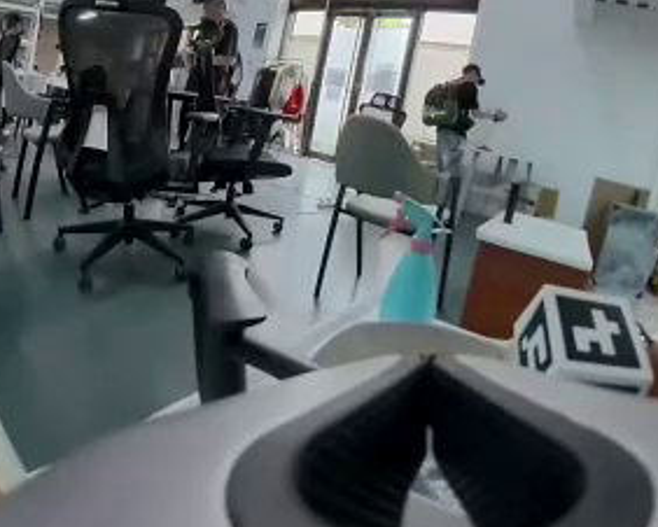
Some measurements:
Measured from the camera, the spot at pixel (633, 87) is 239 cm away.
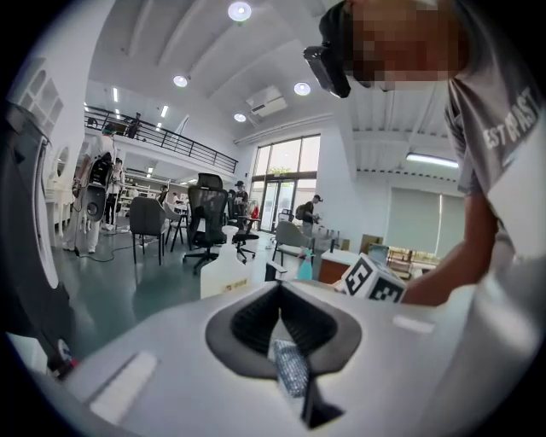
Measured from the camera, the spot at pixel (343, 187) is 381 cm away.
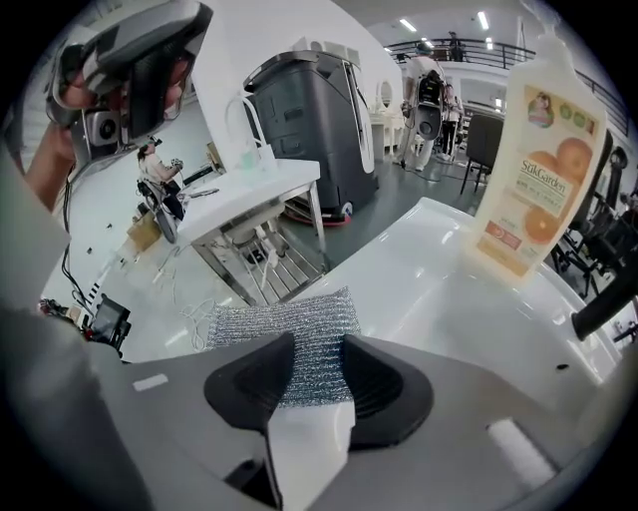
Measured from the camera, the spot at pixel (191, 298) is 124 cm away.
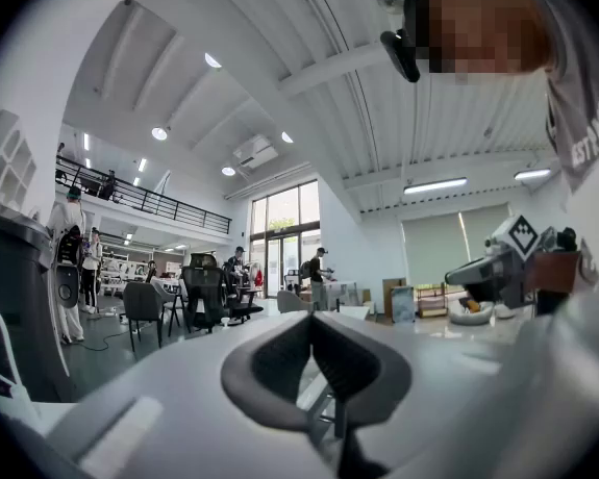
Measured from the camera, the spot at pixel (271, 195) is 665 cm away.
